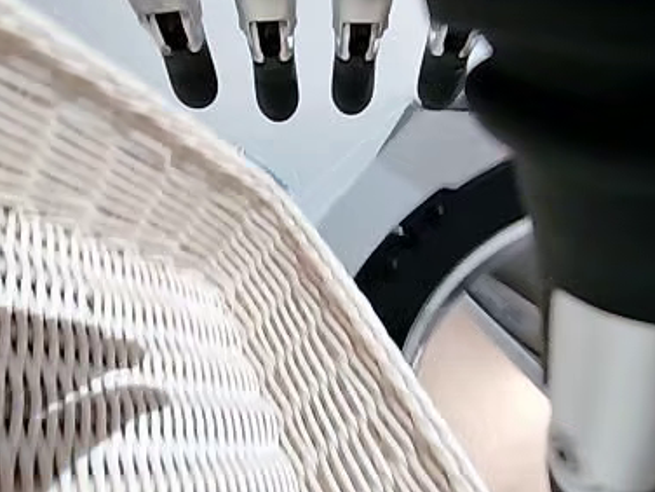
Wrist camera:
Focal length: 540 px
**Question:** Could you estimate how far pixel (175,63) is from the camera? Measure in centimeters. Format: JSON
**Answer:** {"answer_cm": 15.5}

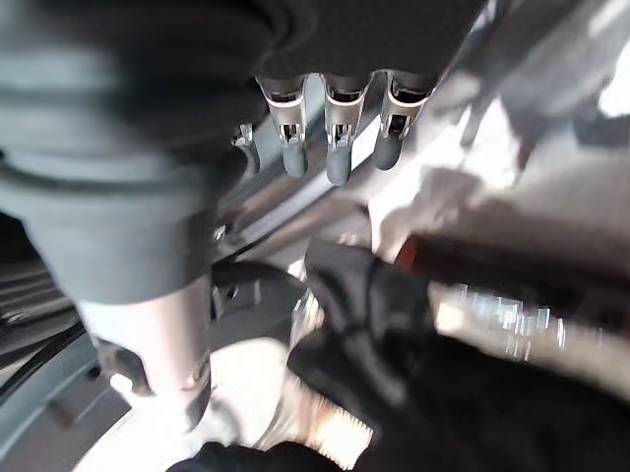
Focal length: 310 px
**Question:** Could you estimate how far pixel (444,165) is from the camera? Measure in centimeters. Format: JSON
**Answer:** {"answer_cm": 48.4}

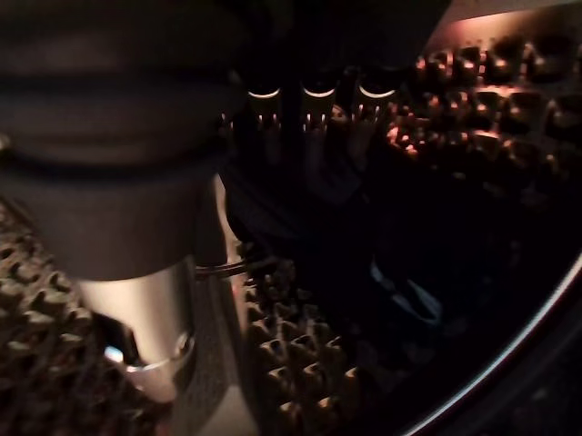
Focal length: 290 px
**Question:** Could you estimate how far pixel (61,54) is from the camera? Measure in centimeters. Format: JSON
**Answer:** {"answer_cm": 4.5}

